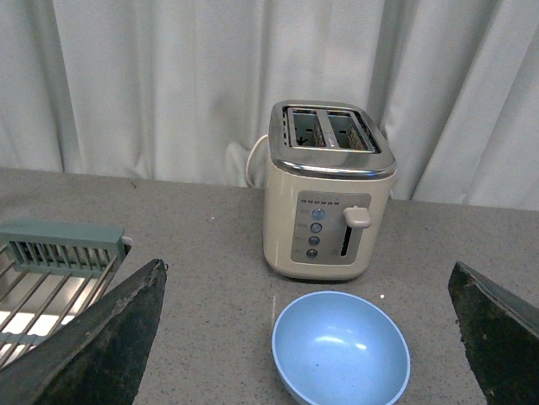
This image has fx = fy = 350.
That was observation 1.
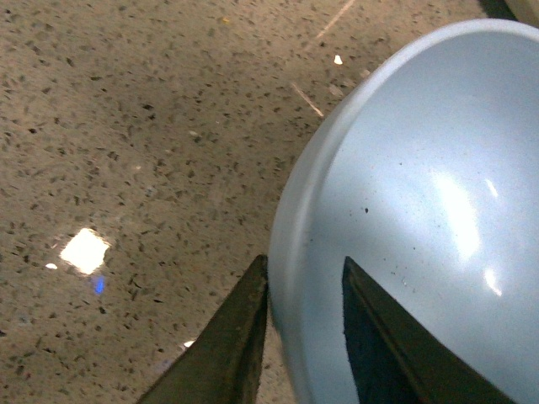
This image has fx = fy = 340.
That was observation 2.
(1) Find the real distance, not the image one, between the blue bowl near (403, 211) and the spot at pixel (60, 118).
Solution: 12.4 cm.
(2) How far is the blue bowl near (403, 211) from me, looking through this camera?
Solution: 13.1 cm.
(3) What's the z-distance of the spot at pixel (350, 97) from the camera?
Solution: 8.0 cm.
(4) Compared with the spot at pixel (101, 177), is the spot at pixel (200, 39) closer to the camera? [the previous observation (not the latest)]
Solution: Yes.
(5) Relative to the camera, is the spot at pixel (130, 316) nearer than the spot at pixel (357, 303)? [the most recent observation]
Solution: No.
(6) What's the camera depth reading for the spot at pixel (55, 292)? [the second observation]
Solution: 10.2 cm.
